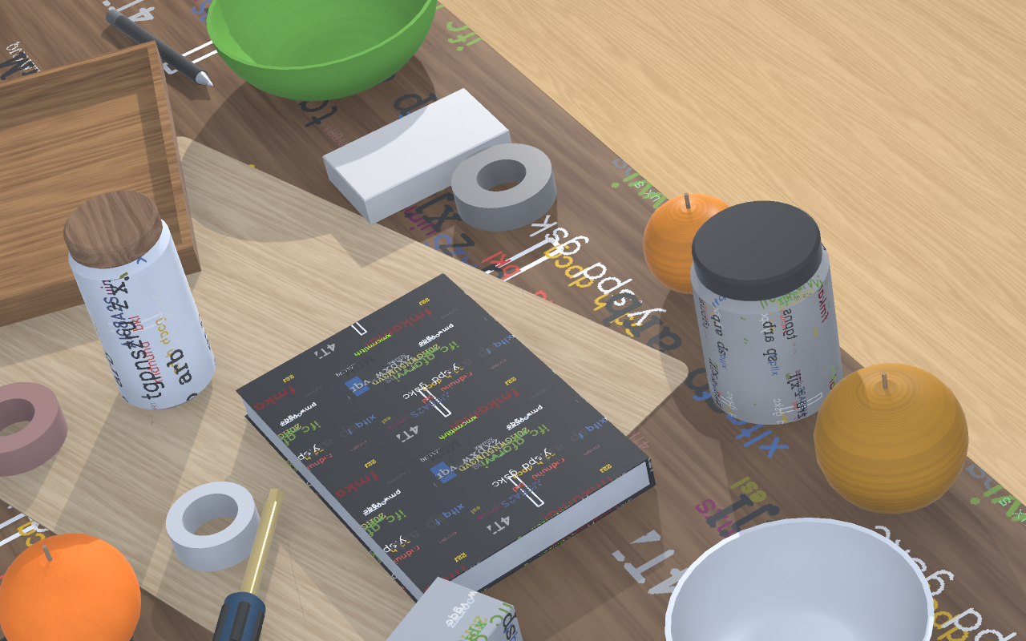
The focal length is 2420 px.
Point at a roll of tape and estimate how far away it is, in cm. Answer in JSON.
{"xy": [508, 202], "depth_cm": 150.4}
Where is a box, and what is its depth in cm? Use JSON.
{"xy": [412, 155], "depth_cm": 155.3}
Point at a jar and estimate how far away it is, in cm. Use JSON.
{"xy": [139, 300], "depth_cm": 138.1}
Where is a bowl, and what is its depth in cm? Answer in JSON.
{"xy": [317, 42], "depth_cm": 170.1}
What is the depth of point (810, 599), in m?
1.24
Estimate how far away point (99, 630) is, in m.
1.26
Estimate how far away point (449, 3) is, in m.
3.05
